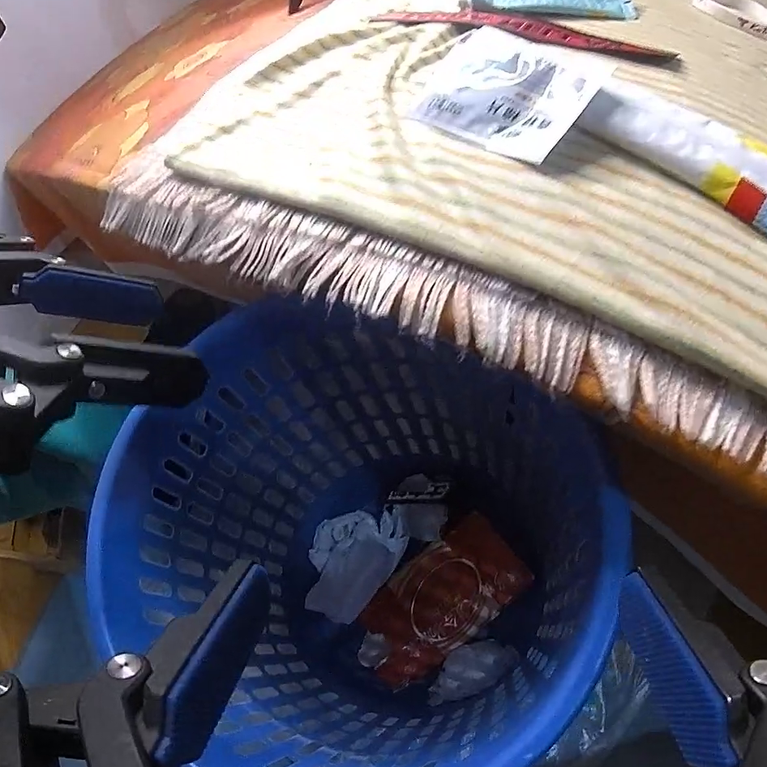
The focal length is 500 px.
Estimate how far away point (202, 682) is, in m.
0.073
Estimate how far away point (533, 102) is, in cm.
17.1
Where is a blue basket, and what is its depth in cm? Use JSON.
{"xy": [316, 411], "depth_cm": 32.6}
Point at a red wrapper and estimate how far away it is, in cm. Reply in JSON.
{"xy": [434, 606], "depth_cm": 38.9}
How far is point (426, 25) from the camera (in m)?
0.226
